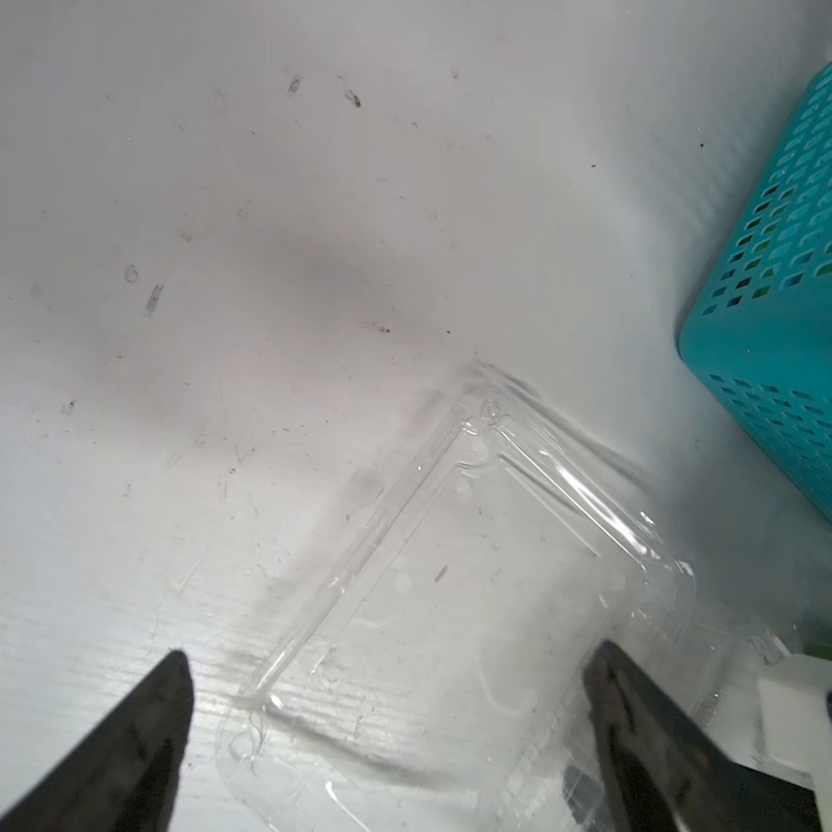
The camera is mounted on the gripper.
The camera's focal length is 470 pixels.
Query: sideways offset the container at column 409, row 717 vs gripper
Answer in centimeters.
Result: 1.2 cm to the right
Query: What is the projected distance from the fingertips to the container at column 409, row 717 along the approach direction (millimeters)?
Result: 63 mm
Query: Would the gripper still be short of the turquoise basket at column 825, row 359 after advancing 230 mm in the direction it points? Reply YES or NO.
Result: NO
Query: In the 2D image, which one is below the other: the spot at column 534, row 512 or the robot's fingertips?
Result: the robot's fingertips
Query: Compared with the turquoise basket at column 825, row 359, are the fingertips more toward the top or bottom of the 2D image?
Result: bottom
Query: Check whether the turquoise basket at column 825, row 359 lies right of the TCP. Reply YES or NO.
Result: YES
